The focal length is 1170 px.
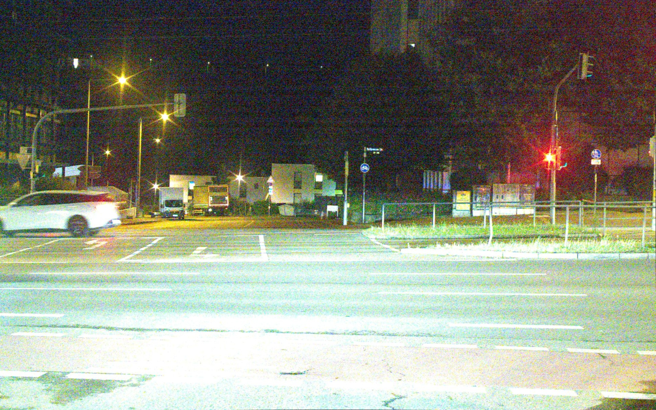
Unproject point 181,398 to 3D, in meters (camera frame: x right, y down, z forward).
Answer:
(-1.07, 1.45, 8.64)

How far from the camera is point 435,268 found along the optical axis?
70.8ft

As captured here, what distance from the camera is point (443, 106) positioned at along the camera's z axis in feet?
196

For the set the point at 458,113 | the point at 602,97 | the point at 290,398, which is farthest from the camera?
the point at 458,113

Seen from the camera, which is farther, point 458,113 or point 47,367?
point 458,113

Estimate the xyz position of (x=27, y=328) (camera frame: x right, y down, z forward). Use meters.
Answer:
(-3.22, 1.37, 12.63)

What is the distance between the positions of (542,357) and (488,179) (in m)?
50.6

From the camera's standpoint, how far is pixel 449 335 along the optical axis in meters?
12.6

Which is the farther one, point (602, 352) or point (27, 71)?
point (27, 71)

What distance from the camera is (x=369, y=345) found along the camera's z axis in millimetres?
11649

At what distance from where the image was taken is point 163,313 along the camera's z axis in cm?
1421

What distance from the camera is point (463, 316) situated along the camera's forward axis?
14.4 m

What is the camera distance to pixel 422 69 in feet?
194

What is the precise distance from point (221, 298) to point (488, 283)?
483 cm

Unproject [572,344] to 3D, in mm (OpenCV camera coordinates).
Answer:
(2583, 1494, 12237)

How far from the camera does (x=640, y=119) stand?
175 ft

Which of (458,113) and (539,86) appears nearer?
(539,86)

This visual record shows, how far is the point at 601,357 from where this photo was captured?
11296 mm

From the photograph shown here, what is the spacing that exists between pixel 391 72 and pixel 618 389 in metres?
50.0

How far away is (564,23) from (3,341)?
47.5 metres

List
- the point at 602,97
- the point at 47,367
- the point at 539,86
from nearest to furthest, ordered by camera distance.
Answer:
the point at 47,367 → the point at 539,86 → the point at 602,97

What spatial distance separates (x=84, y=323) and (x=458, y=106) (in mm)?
47552

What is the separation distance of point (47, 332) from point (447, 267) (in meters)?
10.5
